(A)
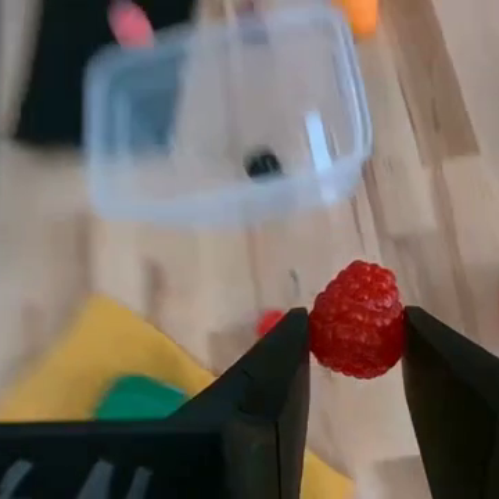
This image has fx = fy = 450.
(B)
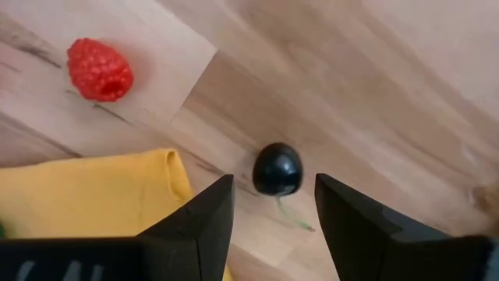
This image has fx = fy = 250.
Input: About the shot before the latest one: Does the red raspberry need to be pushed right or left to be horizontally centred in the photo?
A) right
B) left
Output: B
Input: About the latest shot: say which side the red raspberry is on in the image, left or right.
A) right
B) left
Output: B
